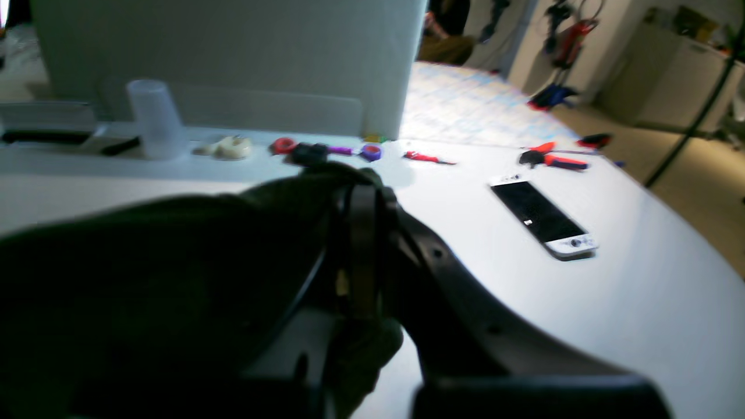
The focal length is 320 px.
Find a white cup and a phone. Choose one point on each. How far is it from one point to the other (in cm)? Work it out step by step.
White cup: at (154, 119), depth ≈ 57.6 cm
Phone: at (541, 217), depth ≈ 62.7 cm
Offset across the image ≈ 75.0 cm
Depth offset = 62.7 - 57.6 = 5.1 cm
Distance = √(offset across the image² + depth offset²) = √(75.0² + 5.1²) = 75.2 cm
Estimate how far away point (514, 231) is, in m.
0.595
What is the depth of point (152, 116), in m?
0.572
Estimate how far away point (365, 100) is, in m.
0.751
